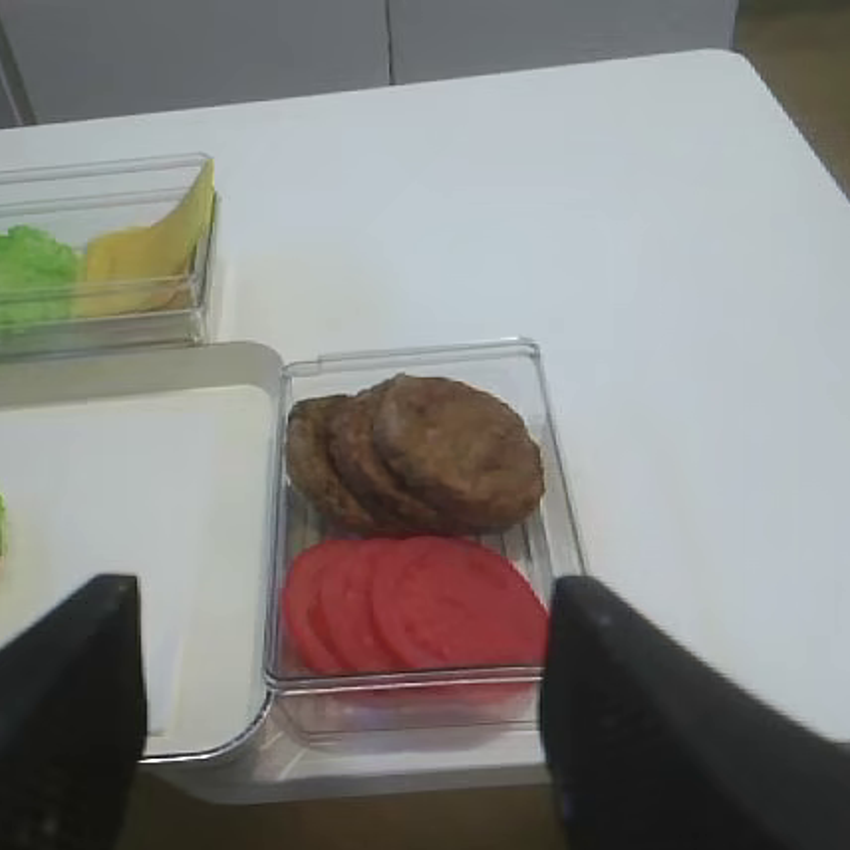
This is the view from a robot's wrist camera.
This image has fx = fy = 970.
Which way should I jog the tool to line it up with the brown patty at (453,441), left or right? Right.
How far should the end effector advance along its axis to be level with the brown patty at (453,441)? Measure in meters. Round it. About 0.32 meters.
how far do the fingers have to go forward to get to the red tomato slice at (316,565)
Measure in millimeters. About 271 millimeters.
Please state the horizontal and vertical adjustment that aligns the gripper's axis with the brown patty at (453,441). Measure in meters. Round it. 0.05 meters right, then 0.10 meters down.
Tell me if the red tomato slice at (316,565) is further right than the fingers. No.
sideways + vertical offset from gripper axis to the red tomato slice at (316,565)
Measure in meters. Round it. 0.01 meters left, then 0.14 meters down.
